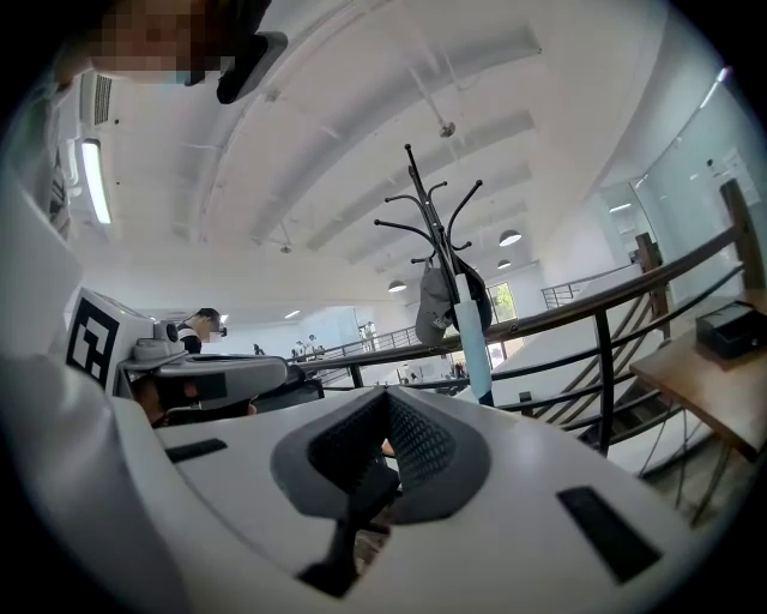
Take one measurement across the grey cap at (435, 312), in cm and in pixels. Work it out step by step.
Actual size ≈ 25.9 cm
Opposite edges: (431, 344), (441, 271)
Apparent size = √((441 − 431)² + (344 − 271)²) = 74 px
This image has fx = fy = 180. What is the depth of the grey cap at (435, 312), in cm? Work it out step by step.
Distance from the camera = focal length × actual size / apparent size = 180 × 25.9 / 74 = 63.0 cm
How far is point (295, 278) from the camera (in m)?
4.949
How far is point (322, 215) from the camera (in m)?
3.462
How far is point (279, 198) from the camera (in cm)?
259.8
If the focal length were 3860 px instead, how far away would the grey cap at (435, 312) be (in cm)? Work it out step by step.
Distance from the camera = focal length × actual size / apparent size = 3860 × 25.9 / 74 = 1351.0 cm
